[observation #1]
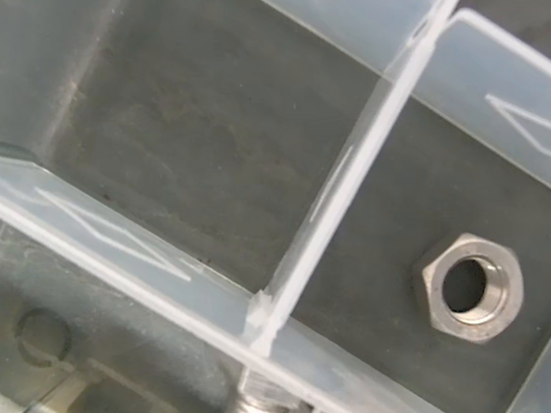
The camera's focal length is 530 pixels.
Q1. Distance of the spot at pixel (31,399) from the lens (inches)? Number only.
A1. 5.7

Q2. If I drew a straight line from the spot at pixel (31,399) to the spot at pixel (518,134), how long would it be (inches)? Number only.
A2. 5.5

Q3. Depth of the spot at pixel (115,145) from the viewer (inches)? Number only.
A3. 5.7

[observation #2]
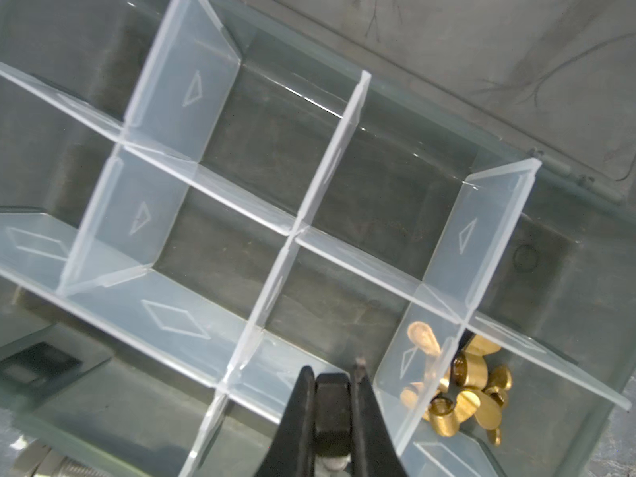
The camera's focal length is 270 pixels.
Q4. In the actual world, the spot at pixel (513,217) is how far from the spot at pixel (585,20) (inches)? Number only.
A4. 5.5

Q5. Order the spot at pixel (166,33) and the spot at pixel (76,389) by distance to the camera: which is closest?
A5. spot at pixel (166,33)

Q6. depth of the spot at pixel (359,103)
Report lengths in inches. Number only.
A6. 4.1

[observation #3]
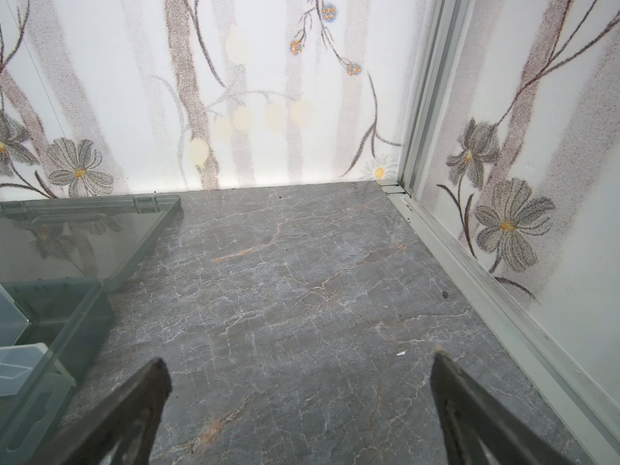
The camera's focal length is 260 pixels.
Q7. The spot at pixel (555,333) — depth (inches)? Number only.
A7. 11.9

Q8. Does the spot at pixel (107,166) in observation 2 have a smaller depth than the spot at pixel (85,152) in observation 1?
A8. Yep

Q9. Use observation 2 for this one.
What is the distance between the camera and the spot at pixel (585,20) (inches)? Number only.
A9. 5.5

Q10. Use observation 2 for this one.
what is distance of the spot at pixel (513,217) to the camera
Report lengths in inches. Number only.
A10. 3.7

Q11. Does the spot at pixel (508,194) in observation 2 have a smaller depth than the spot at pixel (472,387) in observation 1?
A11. Yep

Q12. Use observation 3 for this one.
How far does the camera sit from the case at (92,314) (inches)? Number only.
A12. 8.0

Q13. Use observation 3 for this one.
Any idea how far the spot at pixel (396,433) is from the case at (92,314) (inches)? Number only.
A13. 9.6

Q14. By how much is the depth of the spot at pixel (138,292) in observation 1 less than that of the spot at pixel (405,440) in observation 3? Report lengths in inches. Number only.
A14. 3.9

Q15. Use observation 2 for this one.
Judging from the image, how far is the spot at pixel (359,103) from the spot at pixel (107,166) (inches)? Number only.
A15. 3.9

